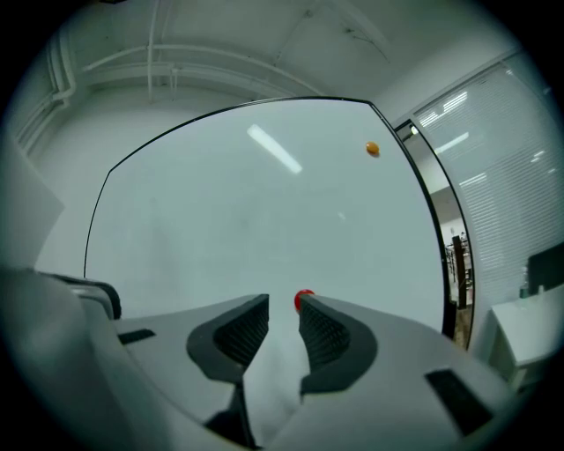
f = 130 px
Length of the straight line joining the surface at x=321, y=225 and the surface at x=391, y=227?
122 mm
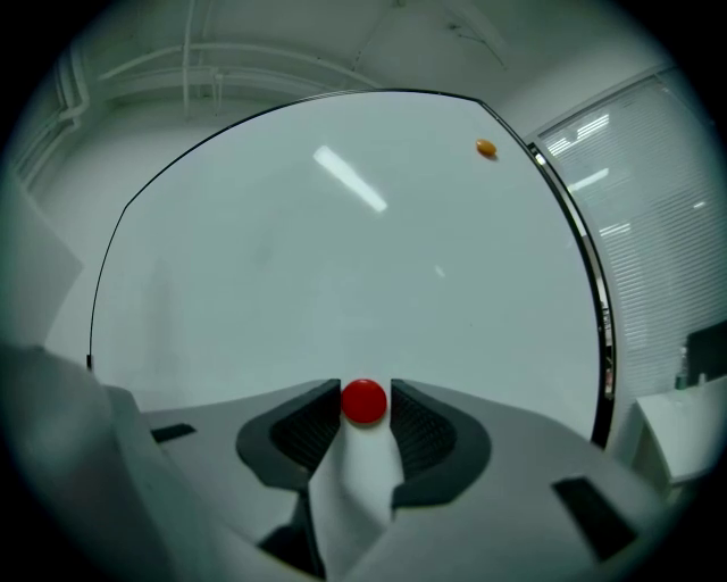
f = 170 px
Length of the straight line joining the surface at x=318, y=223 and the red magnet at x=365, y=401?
146 mm
